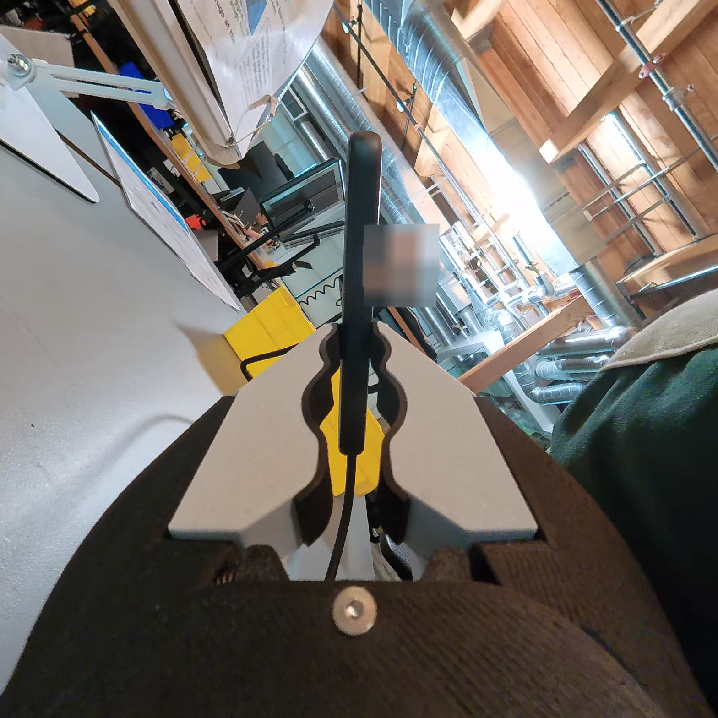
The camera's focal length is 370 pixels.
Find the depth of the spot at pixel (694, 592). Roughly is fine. Roughly 0.2 metres
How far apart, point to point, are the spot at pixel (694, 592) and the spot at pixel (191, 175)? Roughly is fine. Roughly 2.9 metres
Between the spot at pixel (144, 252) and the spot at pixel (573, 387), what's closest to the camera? The spot at pixel (144, 252)
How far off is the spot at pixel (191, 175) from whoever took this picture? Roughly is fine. Roughly 2.5 metres
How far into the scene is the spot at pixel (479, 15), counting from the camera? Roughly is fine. Roughly 2.9 metres
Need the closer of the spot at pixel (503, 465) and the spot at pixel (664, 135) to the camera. The spot at pixel (503, 465)
